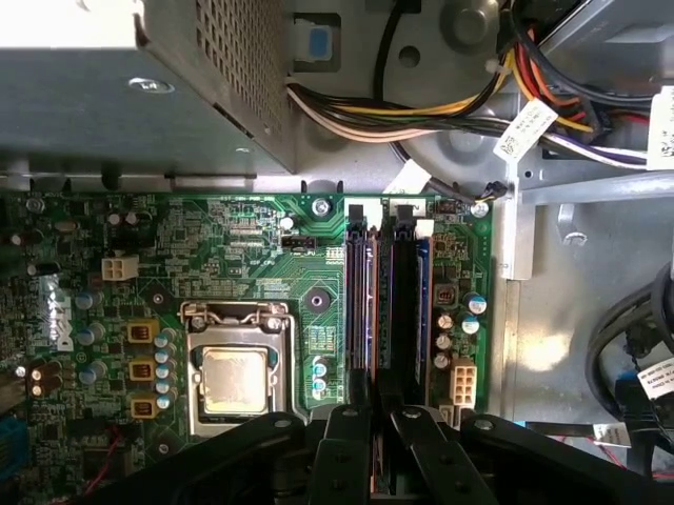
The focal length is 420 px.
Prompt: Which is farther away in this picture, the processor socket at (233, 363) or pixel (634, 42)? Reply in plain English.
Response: Out of the processor socket at (233, 363) and pixel (634, 42), the one further from the camera is the processor socket at (233, 363).

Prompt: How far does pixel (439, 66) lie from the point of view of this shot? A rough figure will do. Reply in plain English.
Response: Relative to the camera, pixel (439, 66) sits at a depth of 193 mm.

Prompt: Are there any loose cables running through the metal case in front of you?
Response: Yes, there are several.

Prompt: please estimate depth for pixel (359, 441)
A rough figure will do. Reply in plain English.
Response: Pixel (359, 441) lies at roughly 98 mm from the camera.

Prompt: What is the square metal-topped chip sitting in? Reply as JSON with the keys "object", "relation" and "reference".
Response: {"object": "square metal-topped chip", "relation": "in", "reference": "processor socket"}

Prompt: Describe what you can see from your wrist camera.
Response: A black gripper reaches over a green Dell circuit board inside an open metal computer case, with a processor, upright memory modules, a metal box with a perforated side and bundles of coloured cables around it.

